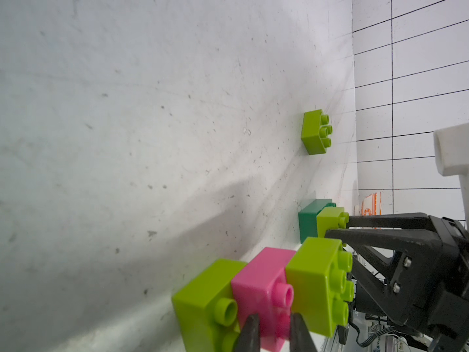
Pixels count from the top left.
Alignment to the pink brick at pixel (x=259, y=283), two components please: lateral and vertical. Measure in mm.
left by 2 mm / up by 17 mm
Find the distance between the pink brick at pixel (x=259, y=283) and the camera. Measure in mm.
91 mm
